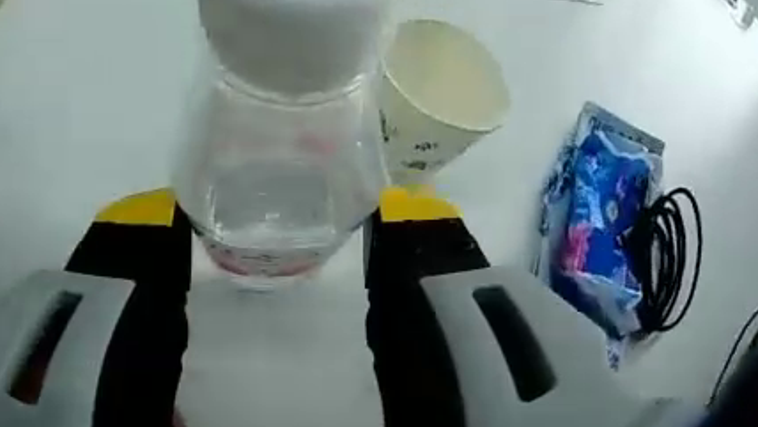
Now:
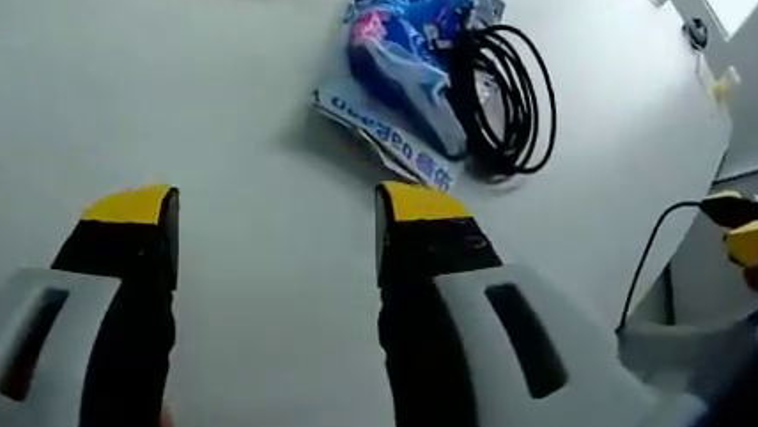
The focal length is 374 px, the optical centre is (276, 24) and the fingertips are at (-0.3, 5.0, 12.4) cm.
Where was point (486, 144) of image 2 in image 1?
[648, 309]
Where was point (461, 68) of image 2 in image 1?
[641, 252]
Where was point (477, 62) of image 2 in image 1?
[652, 238]
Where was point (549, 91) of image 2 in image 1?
[698, 229]
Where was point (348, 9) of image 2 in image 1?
[542, 213]
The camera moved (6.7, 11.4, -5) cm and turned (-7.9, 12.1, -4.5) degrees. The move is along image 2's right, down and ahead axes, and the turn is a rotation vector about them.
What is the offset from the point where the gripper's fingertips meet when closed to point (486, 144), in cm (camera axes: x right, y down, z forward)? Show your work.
Same point in image 1: (648, 309)
Lens distortion: too large to triangulate
Depth ≈ 20.1 cm
Right of the camera ≈ 13.3 cm
Down from the camera ≈ 7.6 cm
From the fingertips = (right, down, depth) - fingertips = (13.3, 7.6, 20.1) - (-0.3, 5.0, 12.4) = (13.6, 2.6, 7.7) cm
Is that point where the fingertips would close? no
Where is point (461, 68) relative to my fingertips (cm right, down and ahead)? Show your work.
Same point in image 1: (641, 252)
Lens distortion: too large to triangulate
Depth ≈ 22.1 cm
Right of the camera ≈ 12.0 cm
Down from the camera ≈ 2.8 cm
From the fingertips = (right, down, depth) - fingertips = (12.0, 2.8, 22.1) - (-0.3, 5.0, 12.4) = (12.3, -2.2, 9.7) cm
Is that point where the fingertips would close? no
